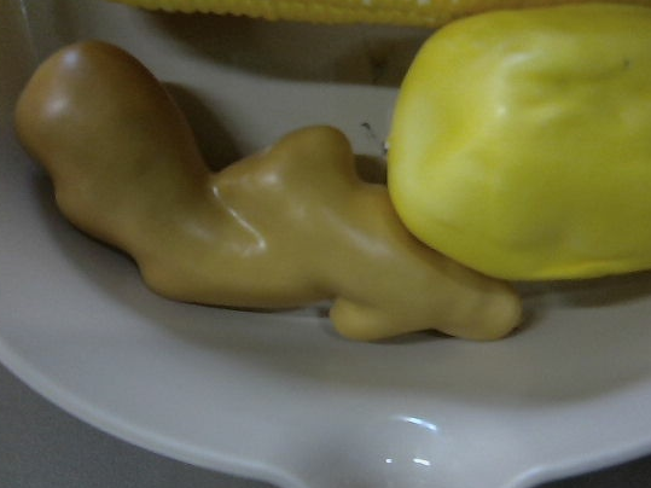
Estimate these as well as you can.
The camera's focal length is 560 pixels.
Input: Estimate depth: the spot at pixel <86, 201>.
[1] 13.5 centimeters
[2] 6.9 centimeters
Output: 1
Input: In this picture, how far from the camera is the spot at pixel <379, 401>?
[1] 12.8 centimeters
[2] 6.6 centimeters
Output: 1
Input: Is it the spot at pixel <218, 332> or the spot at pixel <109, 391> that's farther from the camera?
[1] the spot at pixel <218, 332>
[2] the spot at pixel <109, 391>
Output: 1
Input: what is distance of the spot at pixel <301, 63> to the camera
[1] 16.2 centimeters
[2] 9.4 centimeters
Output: 1
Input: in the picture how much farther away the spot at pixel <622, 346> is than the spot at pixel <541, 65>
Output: 2.5 centimeters
